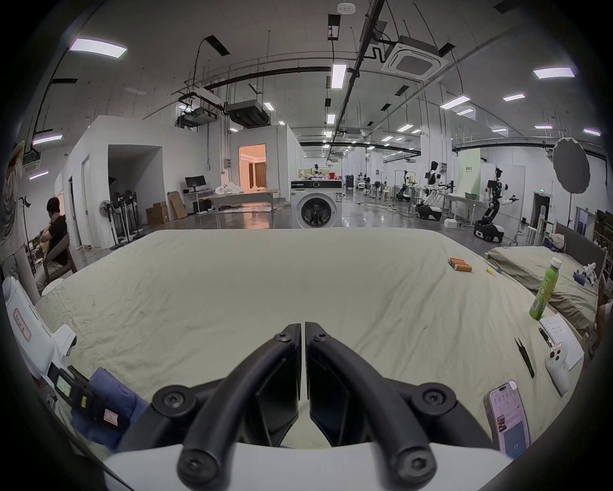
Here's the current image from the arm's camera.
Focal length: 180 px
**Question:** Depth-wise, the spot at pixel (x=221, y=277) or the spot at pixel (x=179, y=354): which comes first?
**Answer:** The spot at pixel (x=179, y=354).

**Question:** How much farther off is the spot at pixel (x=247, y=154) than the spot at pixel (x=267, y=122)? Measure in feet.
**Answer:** 3.0 feet.

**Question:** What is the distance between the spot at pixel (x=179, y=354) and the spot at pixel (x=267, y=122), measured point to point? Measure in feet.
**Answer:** 24.8 feet.

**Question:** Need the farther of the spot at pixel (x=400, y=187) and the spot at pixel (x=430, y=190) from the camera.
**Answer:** The spot at pixel (x=400, y=187).

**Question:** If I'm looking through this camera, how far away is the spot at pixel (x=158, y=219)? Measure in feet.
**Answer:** 13.9 feet.

